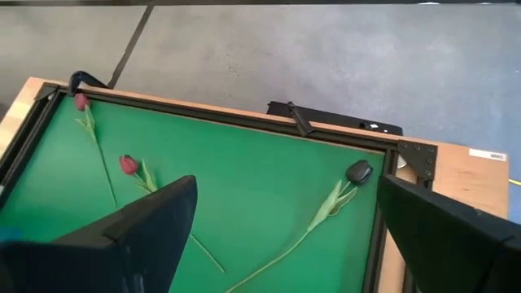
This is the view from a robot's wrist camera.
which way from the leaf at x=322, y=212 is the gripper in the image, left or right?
Left.
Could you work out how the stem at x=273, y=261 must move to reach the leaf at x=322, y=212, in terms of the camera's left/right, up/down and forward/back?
Right 0.082 metres, up 0.085 metres and back 0.005 metres.
